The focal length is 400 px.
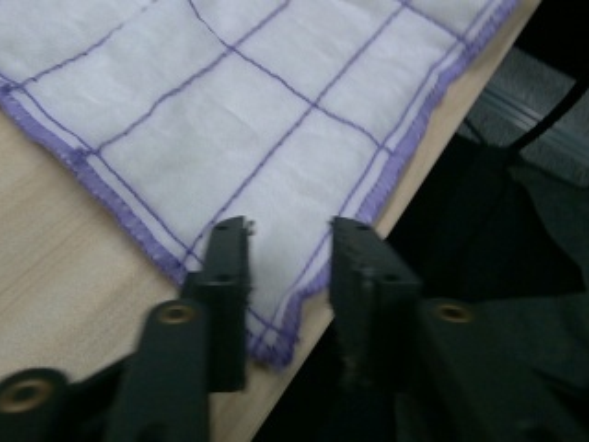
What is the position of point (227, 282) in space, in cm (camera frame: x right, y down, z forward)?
(-1.3, 1.2, 7.4)

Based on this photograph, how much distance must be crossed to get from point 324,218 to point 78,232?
83 mm

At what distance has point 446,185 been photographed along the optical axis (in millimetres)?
300

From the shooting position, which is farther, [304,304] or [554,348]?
[554,348]

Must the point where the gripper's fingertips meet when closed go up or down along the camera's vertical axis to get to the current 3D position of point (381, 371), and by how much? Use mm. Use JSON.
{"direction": "down", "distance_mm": 21}

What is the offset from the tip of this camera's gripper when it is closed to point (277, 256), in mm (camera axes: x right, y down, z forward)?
(-5, 4, 18)

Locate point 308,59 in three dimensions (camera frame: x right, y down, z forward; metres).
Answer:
(0.006, -0.075, 0.186)

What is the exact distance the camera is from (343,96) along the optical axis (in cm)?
17.9

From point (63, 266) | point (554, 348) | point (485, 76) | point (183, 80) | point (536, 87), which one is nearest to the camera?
point (63, 266)

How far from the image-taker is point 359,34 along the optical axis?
0.20 meters

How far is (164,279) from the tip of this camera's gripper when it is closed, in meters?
0.04

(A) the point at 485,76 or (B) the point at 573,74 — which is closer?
(A) the point at 485,76

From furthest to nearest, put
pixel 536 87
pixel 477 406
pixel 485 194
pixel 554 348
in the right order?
1. pixel 536 87
2. pixel 485 194
3. pixel 554 348
4. pixel 477 406

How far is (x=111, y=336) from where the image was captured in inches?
4.24

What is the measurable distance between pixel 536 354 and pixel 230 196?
20.5cm

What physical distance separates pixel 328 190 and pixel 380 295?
0.265 ft

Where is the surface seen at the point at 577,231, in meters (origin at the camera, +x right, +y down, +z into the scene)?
(0.193, 0.007, 0.292)

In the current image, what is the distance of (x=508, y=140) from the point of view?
44.37 inches

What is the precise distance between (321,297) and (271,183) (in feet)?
0.15

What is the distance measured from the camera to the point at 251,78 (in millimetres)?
172

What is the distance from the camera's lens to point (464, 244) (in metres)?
0.28

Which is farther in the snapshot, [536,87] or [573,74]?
[536,87]

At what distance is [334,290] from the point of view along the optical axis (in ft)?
0.32

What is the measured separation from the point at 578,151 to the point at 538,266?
1139mm

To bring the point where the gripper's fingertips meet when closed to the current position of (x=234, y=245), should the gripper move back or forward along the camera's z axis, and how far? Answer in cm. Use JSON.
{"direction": "back", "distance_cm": 2.5}

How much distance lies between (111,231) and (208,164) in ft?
0.14

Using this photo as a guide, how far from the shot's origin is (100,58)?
158 millimetres
